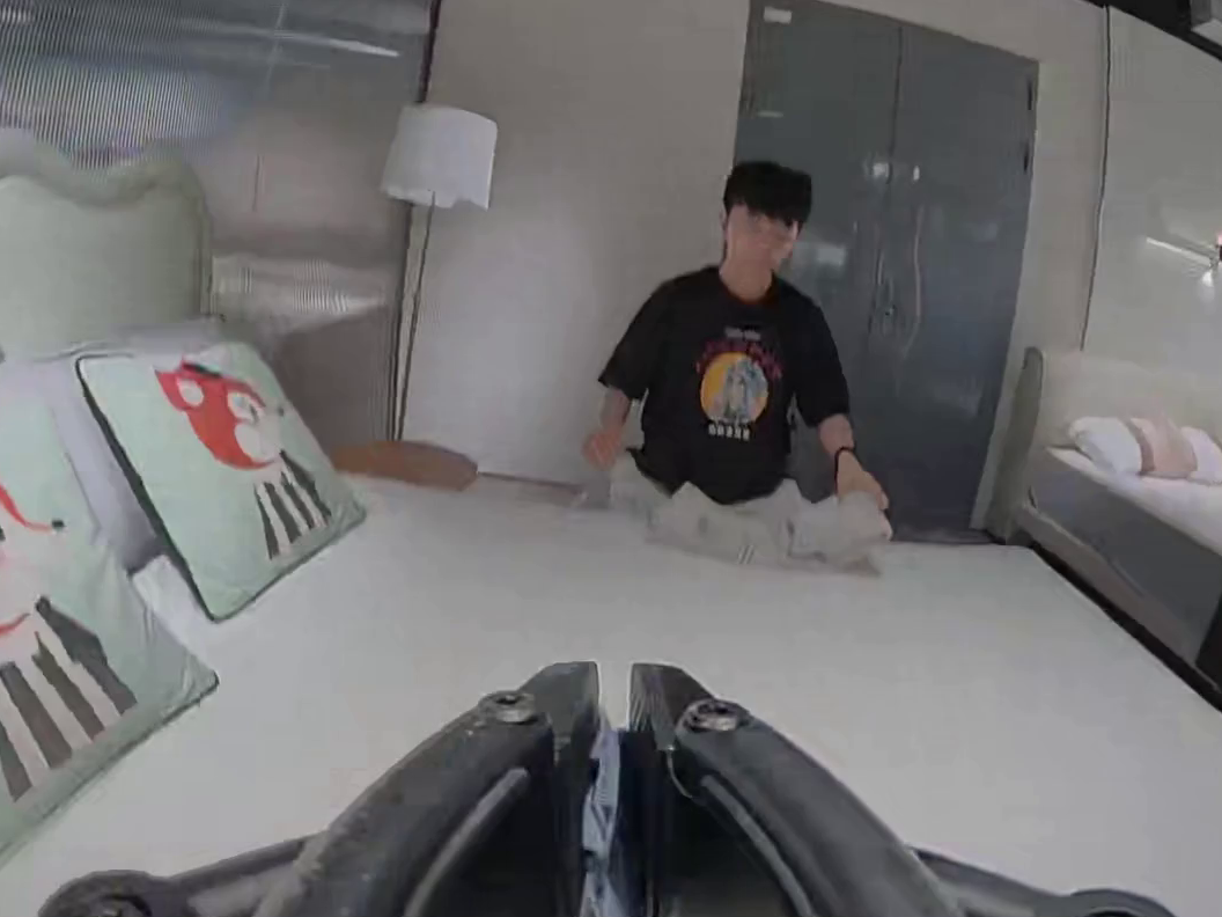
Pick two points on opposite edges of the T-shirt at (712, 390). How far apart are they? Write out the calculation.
Physical size ≈ 56.7 cm
Endpoints: (641, 467), (803, 294)
Size in pixels = √((803 − 641)² + (467 − 294)²) = 237 px
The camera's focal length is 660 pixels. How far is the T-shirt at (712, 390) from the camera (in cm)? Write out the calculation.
Distance from the camera = focal length × physical size ÷ size in pixels = 660 × 56.7 ÷ 237 = 157.9 cm
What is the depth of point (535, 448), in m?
2.903
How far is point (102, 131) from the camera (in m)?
0.923
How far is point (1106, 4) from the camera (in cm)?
242.2
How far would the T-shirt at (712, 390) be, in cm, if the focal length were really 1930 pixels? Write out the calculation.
Distance from the camera = focal length × physical size ÷ size in pixels = 1930 × 56.7 ÷ 237 = 461.7 cm
